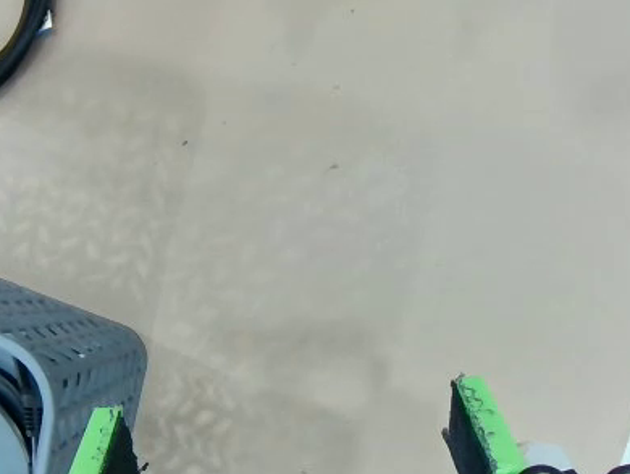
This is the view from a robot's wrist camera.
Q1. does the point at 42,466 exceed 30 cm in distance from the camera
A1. No

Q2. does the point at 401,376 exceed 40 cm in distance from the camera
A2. No

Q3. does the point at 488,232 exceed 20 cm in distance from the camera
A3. Yes

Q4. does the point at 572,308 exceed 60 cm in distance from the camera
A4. No

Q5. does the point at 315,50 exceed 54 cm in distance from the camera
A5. No

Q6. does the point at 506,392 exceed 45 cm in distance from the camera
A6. No

